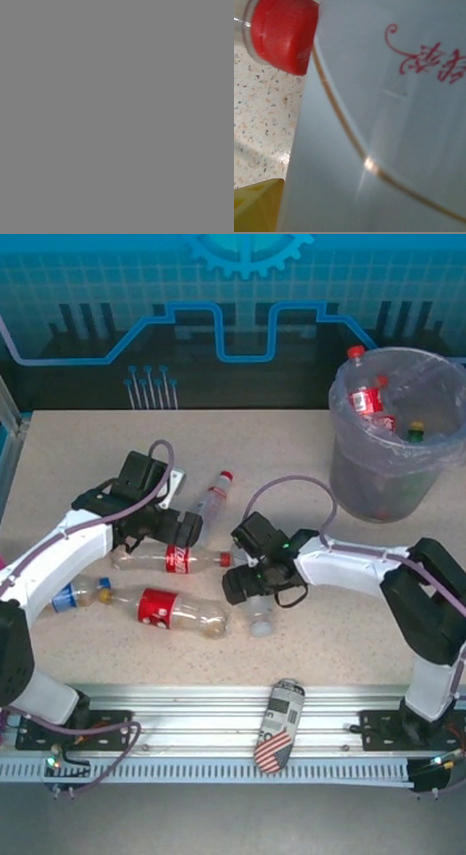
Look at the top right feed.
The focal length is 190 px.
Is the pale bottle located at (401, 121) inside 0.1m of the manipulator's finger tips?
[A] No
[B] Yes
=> B
